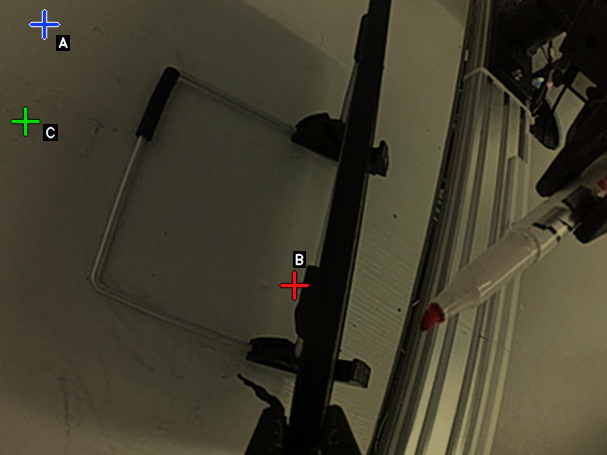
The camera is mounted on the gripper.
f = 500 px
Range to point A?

26.8 cm

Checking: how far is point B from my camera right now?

31.7 cm

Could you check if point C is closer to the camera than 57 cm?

yes

